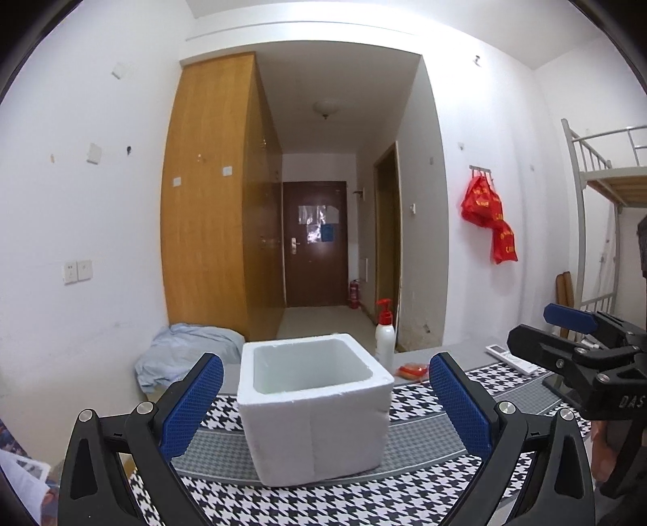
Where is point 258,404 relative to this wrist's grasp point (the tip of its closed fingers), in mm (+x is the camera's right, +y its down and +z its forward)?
(-68, 90, 94)

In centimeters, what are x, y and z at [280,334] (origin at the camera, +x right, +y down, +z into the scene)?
(-53.6, 63.0, 286.8)

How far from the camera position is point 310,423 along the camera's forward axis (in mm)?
242

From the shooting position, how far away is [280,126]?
8.770 feet

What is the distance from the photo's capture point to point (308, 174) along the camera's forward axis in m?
3.80

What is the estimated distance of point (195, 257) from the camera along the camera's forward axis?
4.629 feet

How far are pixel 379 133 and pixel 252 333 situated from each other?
8.339ft

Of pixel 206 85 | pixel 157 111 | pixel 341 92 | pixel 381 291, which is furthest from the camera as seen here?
pixel 381 291

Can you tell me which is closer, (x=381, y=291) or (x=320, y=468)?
(x=320, y=468)

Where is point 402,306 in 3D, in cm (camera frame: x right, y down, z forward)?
(72.2, 23.4, 224.9)

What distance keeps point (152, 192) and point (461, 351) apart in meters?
1.77

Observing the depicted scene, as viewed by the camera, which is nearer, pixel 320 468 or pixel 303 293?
pixel 320 468

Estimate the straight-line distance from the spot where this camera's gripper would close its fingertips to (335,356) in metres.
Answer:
0.28

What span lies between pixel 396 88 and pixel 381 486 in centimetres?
262.9

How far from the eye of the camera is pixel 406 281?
216.2cm

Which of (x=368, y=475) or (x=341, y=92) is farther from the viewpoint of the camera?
(x=341, y=92)

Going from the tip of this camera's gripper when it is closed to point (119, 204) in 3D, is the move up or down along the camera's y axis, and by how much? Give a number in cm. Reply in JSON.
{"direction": "up", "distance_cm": 43.1}

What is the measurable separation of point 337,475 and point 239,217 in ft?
4.62

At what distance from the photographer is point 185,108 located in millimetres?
1225

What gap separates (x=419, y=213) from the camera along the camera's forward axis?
1.81 meters

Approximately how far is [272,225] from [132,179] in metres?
1.87

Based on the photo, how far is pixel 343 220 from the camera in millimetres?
3953

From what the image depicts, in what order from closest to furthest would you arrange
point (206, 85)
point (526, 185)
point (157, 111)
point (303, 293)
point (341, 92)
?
point (157, 111) < point (206, 85) < point (526, 185) < point (341, 92) < point (303, 293)

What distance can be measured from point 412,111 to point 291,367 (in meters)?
2.13

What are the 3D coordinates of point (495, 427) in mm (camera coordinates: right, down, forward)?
(56, 48, 57)

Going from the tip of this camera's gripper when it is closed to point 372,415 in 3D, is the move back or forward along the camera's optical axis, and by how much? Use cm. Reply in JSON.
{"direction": "forward", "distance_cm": 13.2}

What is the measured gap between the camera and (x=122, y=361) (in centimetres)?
89.9
